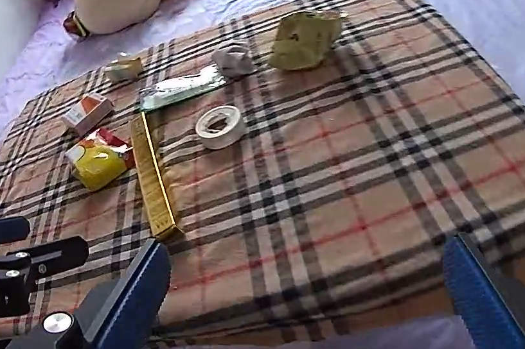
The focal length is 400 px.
Prompt: Does the white tape roll located at (219, 126) measure less than 3 in from side to side? (Y/N)
Response: Y

Prompt: How far into the scene is the plaid cloth located at (315, 227), counting from the camera?
Response: Roughly 9.2 in from the viewpoint.

Prompt: How far is it from the plaid cloth located at (315, 227) over to the white tape roll located at (219, 126)?
Response: About 5.3 in, straight-line.

